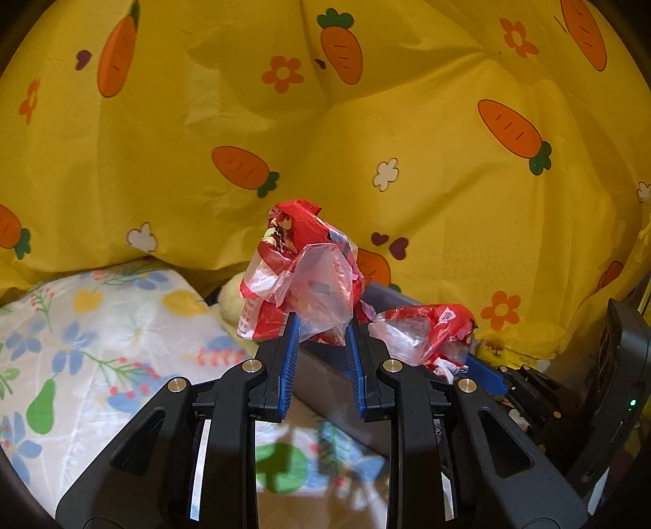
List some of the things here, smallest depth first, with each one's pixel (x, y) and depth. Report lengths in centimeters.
1. gray storage box: [322, 382]; 21.8 cm
2. cream plush toy: [228, 308]; 42.7 cm

